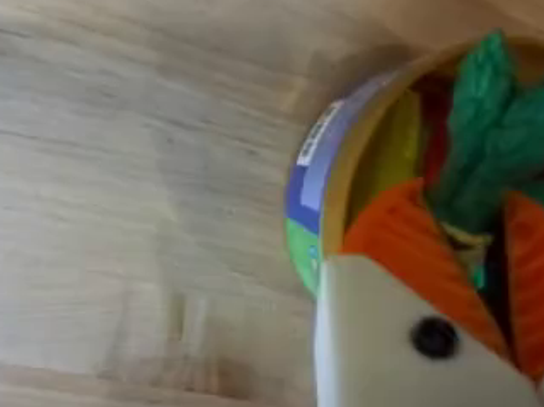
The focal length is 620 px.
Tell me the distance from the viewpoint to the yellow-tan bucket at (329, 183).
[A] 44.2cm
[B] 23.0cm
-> B
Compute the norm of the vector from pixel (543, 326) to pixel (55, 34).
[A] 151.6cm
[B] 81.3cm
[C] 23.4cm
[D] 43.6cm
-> C
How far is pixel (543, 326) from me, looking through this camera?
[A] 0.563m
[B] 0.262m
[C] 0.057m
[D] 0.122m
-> D
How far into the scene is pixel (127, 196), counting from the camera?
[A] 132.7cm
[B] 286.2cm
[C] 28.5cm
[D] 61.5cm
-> C
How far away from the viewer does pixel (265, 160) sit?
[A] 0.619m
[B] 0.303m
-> B
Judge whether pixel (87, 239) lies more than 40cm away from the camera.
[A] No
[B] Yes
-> A
